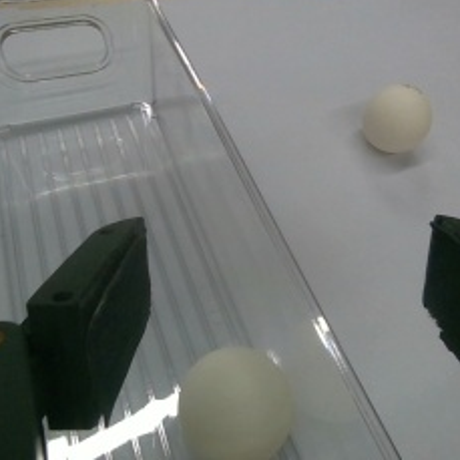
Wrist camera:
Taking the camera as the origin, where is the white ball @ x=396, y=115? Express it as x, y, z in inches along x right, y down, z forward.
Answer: (3.4, -2.2, 9.5)
